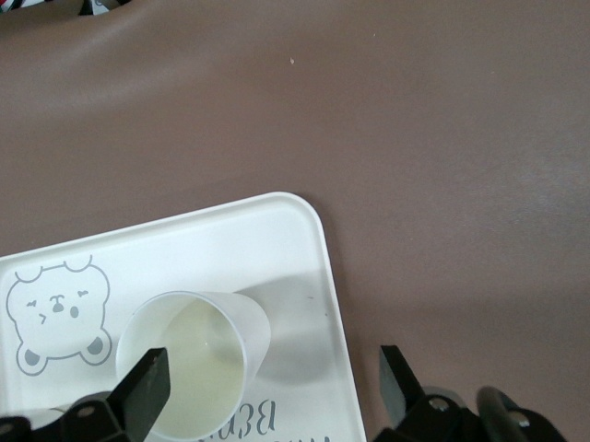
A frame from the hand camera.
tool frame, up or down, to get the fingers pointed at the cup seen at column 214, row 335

down

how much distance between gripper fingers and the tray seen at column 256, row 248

11.4 cm

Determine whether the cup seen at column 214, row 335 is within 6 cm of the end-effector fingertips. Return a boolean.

false

